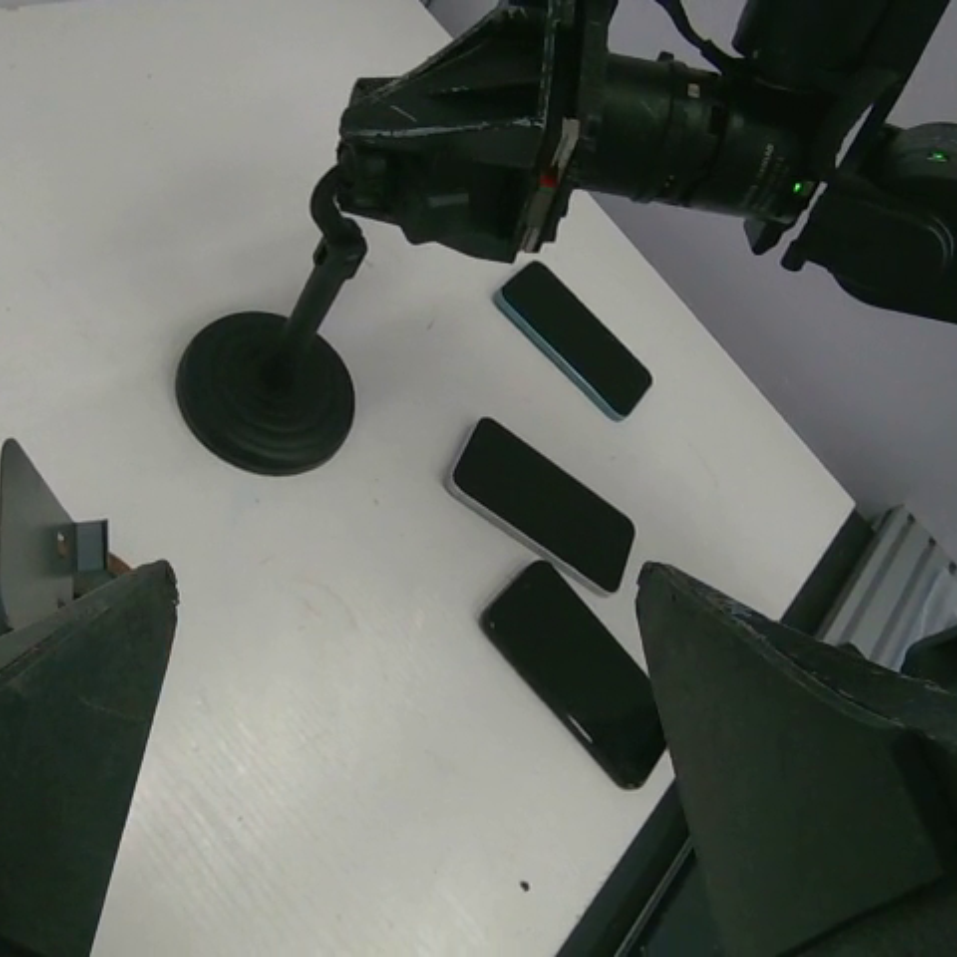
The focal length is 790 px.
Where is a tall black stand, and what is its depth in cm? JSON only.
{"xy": [264, 389], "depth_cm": 47.6}
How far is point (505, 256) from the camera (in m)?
0.36
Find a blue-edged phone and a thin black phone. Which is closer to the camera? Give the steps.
Blue-edged phone: at (535, 300), depth ~ 63.8 cm
Thin black phone: at (543, 629), depth ~ 50.6 cm
Depths: 50.6 < 63.8
Answer: thin black phone
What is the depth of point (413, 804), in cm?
42.6
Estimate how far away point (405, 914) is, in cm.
39.9
